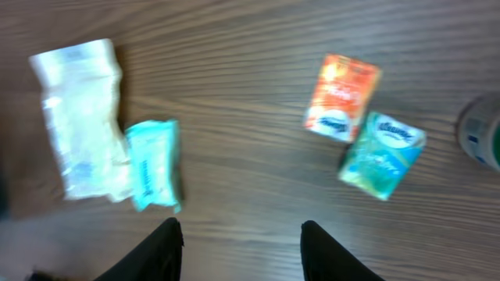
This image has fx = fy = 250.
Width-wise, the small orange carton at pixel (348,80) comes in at 5 centimetres.
